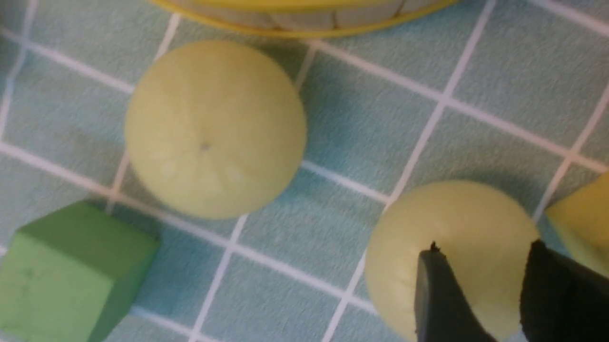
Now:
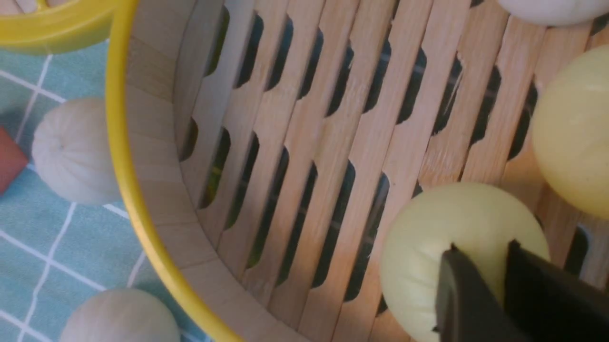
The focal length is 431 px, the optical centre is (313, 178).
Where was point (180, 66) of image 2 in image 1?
out of view
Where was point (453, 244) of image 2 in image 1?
moved
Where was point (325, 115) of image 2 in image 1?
out of view
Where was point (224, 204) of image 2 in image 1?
out of view
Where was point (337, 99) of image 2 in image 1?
out of view
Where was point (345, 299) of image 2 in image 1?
out of view
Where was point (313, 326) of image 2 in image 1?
out of view
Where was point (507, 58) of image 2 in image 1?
out of view
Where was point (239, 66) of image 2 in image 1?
out of view
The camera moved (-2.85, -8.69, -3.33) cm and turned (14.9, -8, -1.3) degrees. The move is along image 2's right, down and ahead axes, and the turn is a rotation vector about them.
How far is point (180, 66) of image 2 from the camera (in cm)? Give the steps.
Match in image 1: out of view, so can't triangulate
Depth by eye ≈ 18.5 cm
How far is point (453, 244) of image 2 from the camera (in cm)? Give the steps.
Match in image 1: it moved, so can't triangulate
Depth by eye ≈ 11.7 cm
